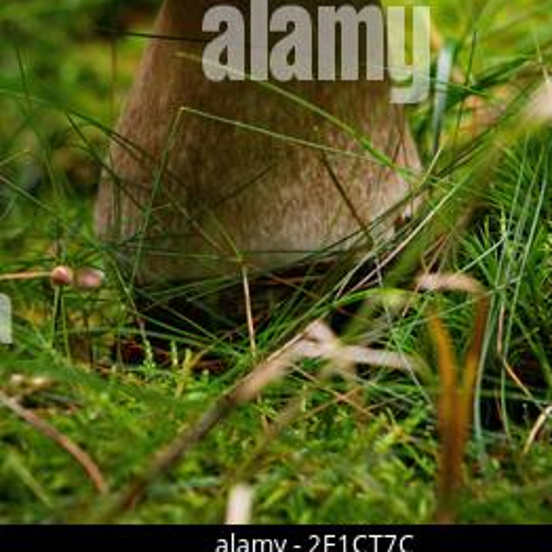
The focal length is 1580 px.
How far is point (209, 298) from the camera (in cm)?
44.8
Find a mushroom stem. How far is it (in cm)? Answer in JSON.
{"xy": [249, 133], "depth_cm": 45.5}
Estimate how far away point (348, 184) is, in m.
0.456
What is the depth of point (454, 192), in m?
0.411
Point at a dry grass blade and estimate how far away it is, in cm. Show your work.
Pixel: (454, 388)
Opposite edges: (449, 521), (458, 274)
Apparent size = √((458 - 449)² + (521 - 274)²) = 247 px
Actual size ≈ 5.3 cm
Distance = focal length × actual size / apparent size = 1580 × 5.3 / 247 = 33.9 cm
